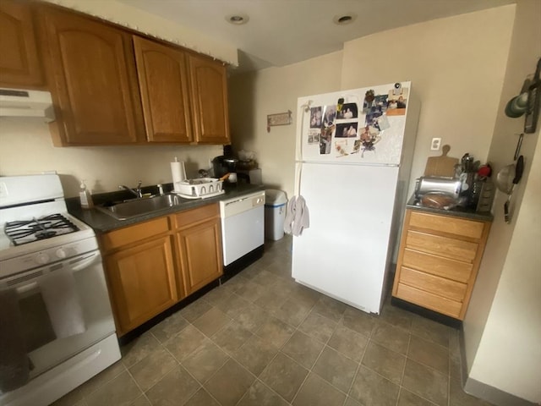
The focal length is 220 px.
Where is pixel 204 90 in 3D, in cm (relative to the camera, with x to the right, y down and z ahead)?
(-62, -106, 207)

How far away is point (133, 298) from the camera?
1.51m

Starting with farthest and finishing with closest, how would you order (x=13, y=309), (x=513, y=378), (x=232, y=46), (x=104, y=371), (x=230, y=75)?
(x=230, y=75) > (x=232, y=46) > (x=104, y=371) > (x=513, y=378) > (x=13, y=309)

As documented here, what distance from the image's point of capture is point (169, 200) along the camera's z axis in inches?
80.7

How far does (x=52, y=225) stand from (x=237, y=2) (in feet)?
6.27

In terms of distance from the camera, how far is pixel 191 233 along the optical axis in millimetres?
1798

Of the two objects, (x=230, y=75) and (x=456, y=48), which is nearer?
(x=456, y=48)

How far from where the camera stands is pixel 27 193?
54.1 inches

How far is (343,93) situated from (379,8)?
80cm

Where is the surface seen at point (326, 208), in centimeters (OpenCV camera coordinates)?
(46, 4, 178)

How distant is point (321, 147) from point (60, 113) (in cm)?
172

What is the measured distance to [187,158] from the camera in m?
2.40

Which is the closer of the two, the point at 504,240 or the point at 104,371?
the point at 504,240

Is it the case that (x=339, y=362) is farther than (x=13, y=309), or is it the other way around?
(x=339, y=362)

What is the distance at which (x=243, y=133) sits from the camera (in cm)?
352

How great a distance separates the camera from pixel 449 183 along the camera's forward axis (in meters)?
1.68

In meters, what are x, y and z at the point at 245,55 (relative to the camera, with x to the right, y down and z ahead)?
(-0.29, -1.72, 2.56)

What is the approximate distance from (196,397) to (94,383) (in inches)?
24.8

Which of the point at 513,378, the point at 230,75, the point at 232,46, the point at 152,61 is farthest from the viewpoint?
the point at 230,75

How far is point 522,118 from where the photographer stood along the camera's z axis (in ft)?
4.08

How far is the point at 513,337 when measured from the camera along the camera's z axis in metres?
1.09

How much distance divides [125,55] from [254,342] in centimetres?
224

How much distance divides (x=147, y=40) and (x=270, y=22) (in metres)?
0.99
